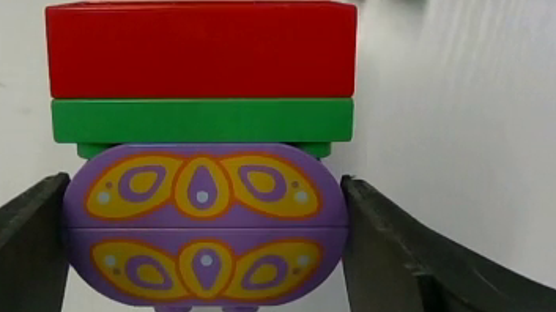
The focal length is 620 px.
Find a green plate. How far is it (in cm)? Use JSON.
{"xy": [202, 120], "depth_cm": 12.8}
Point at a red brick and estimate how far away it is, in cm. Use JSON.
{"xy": [200, 49], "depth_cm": 12.5}
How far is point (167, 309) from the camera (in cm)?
13.8
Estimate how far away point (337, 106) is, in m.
0.127
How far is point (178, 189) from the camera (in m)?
0.128
